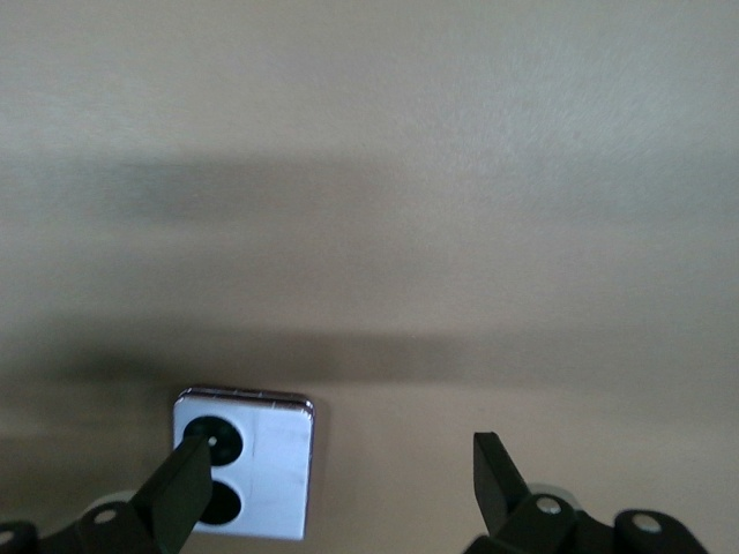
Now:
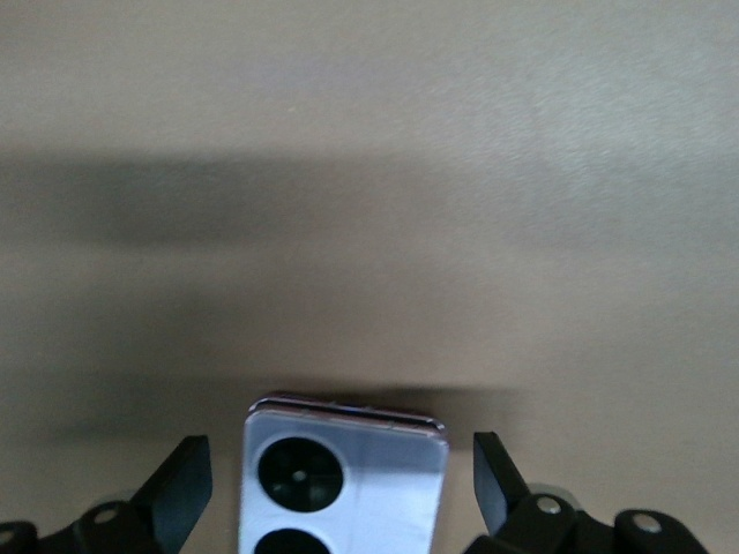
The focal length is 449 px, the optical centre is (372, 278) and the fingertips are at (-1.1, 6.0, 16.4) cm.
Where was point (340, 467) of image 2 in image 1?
[240, 435]
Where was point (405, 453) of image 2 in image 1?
[285, 423]
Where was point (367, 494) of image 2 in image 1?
[260, 452]
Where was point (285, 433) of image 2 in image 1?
[201, 413]
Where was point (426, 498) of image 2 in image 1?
[301, 453]
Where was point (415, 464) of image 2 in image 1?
[291, 431]
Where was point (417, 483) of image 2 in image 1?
[293, 443]
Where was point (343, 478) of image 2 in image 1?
[243, 442]
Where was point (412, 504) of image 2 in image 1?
[292, 458]
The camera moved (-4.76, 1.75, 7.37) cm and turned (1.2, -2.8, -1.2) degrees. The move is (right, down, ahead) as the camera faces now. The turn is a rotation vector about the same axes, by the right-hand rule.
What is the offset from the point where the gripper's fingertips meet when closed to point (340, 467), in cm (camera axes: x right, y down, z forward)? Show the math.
In image 1: (240, 435)
Lens distortion: small
Corrected for the turn = (240, 435) rotated by (-1.2, 2.8, 1.2) degrees = (259, 441)
Shift in x = 259 - 340 = -81 px
Pixels from centre = 259 - 372 = -113 px
Depth = (focal length · move right - pixels from centre · move ahead) / shift = (449 · (-4.76) - (-113) · 7.37) / (-81) = (-2137.24 - (-832.81)) / (-81) = -1304.43 / (-81) = 16.1 cm
Right of the camera = (x - centre x) · depth / focal length = (340 - 372) · 16.1 / 449 = -1.1 cm
Down from the camera = (y - centre y) · depth / focal length = (467 - 278) · 16.1 / 449 = 6.8 cm
Offset = (right, down, depth) - fingertips = (-1.1, 6.8, 16.1) - (-1.1, 6.0, 16.4) = (0.0, 0.8, -0.3) cm
Is that point where the fingertips would close? yes
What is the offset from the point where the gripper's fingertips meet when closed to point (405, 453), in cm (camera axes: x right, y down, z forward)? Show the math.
In image 1: (285, 423)
Lens distortion: small
Corrected for the turn = (285, 423) rotated by (-1.2, 2.8, 1.2) degrees = (304, 431)
Shift in x = 304 - 405 = -101 px
Pixels from centre = 304 - 372 = -68 px
Depth = (focal length · move right - pixels from centre · move ahead) / shift = (449 · (-4.76) - (-68) · 7.37) / (-101) = (-2137.24 - (-501.16)) / (-101) = -1636.08 / (-101) = 16.2 cm
Right of the camera = (x - centre x) · depth / focal length = (405 - 372) · 16.2 / 449 = 1.2 cm
Down from the camera = (y - centre y) · depth / focal length = (453 - 278) · 16.2 / 449 = 6.3 cm
Offset = (right, down, depth) - fingertips = (1.2, 6.3, 16.2) - (-1.1, 6.0, 16.4) = (2.3, 0.3, -0.2) cm
Is that point where the fingertips would close? maybe
